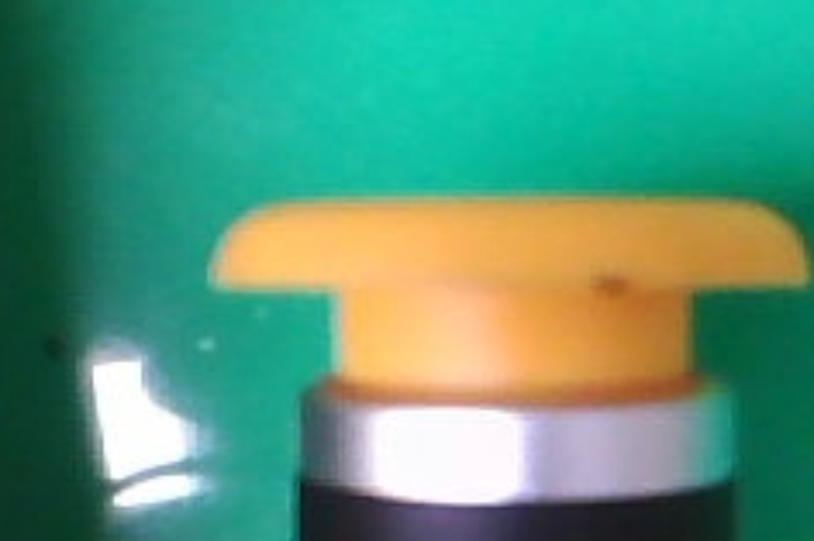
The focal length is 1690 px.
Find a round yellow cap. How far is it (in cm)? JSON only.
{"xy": [474, 298], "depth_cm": 9.4}
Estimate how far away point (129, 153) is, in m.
0.160
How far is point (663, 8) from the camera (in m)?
0.166
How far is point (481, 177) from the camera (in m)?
0.164
